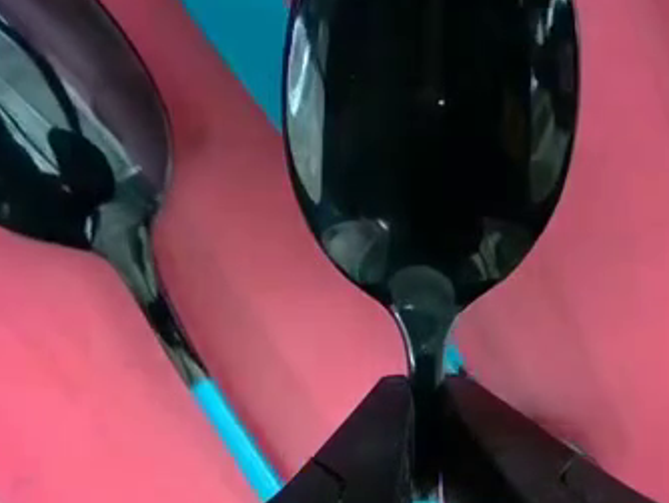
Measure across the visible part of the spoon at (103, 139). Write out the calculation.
Physical size ≈ 3.5 cm
Edge pixels: (13, 229), (155, 88)
Size in pixels = √((155 - 13)² + (229 - 88)²) = 200 px
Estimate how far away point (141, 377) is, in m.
0.139
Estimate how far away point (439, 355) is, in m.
0.099
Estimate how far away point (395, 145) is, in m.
0.087
